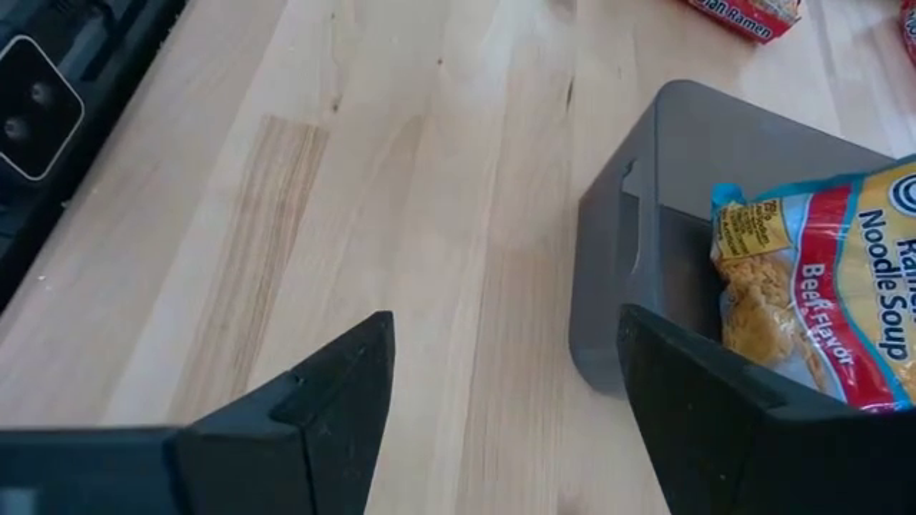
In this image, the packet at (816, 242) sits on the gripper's right.
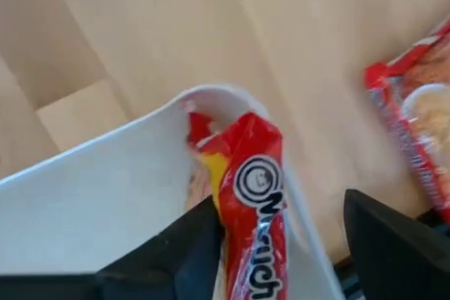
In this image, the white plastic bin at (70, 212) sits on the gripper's left.
